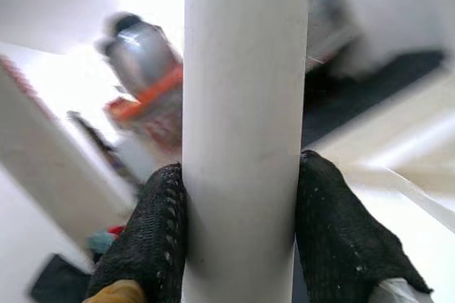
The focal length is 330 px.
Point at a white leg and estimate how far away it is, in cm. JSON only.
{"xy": [247, 168], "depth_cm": 7.5}
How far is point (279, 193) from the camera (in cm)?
7.8
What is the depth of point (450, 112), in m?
0.45
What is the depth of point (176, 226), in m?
0.07
